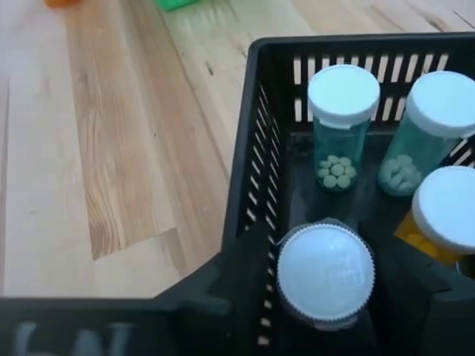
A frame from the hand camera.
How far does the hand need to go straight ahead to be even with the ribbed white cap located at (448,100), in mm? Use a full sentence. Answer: Along the gripper's pointing direction, the ribbed white cap located at (448,100) lies ahead of the fingertips by 28 mm.
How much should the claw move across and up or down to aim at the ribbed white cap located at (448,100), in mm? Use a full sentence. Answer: The planar move that aligns the end effector with the ribbed white cap located at (448,100) is 53 mm to the right and 42 mm up.
